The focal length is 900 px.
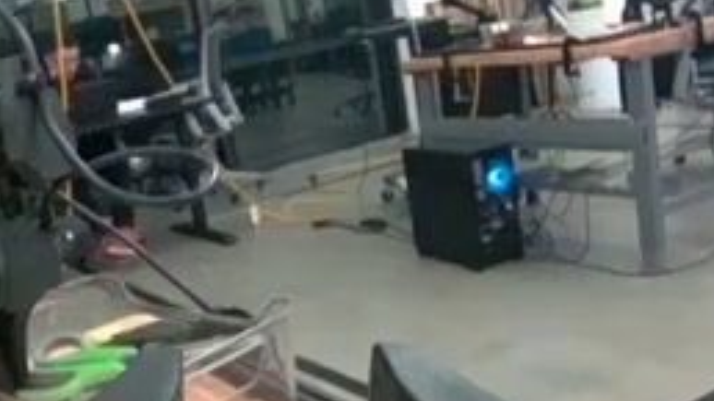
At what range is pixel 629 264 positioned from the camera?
3.41m

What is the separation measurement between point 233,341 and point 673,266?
301.4 centimetres

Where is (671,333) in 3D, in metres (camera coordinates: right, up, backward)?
(0.902, -0.394, -2.811)

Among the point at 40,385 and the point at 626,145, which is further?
the point at 626,145

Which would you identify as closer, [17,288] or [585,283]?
[17,288]

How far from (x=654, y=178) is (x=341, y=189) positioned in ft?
7.06

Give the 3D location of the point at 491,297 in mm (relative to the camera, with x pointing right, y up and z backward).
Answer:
(455, -344, -3290)

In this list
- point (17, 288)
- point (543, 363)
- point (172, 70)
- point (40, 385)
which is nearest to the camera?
point (17, 288)

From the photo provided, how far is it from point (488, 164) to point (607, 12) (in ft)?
2.35

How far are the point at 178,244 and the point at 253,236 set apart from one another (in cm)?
42.8

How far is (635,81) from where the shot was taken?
3215 millimetres

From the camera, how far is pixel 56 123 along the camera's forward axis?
1.724 ft

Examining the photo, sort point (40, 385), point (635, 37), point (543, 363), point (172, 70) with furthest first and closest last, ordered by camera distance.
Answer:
point (172, 70) → point (635, 37) → point (543, 363) → point (40, 385)

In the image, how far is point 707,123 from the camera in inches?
146.35

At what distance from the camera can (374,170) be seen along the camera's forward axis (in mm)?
5264

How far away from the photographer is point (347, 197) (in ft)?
16.04

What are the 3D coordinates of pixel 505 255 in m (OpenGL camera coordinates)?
(0.553, -0.218, -3.634)

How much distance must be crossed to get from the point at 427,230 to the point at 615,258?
2.394 ft

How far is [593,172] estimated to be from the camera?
3713 millimetres

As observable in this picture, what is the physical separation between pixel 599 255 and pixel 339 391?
9.771ft

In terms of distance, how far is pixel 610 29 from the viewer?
3.46 metres

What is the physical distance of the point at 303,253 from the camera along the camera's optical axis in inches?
164.78

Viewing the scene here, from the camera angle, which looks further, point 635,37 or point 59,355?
point 635,37
